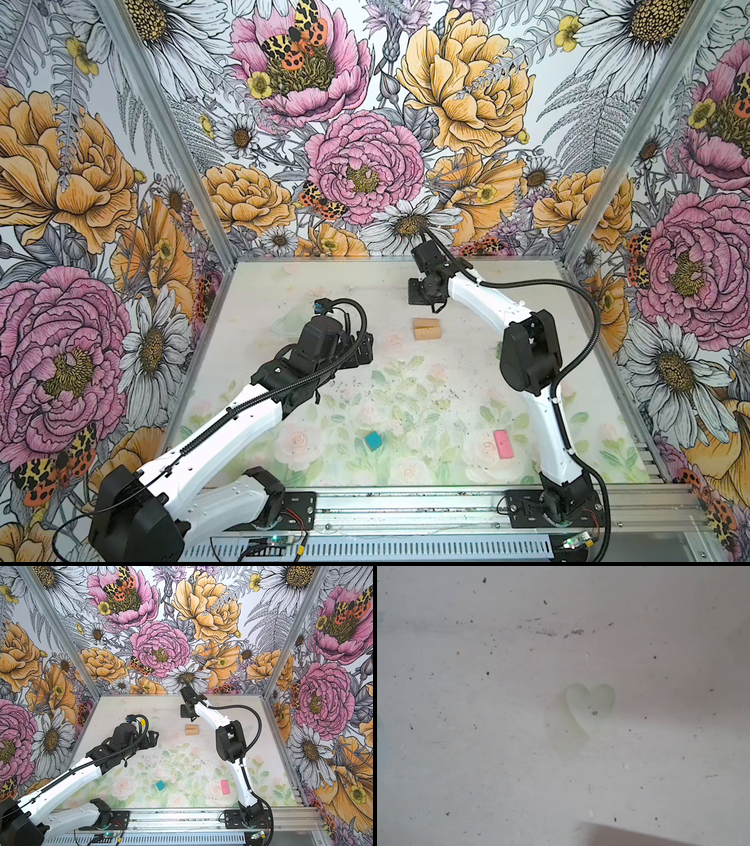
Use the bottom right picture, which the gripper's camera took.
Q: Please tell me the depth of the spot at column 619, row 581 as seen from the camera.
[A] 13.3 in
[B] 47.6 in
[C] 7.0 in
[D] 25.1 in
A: [C]
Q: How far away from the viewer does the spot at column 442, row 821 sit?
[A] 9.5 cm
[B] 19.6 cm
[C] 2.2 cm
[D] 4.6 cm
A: [B]
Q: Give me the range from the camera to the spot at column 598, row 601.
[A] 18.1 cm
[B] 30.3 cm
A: [A]
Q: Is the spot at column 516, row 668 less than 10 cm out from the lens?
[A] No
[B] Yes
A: [A]
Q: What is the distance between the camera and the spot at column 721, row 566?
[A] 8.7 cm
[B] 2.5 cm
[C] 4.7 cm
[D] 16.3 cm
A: [D]
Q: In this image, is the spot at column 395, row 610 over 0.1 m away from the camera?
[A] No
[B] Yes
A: [B]
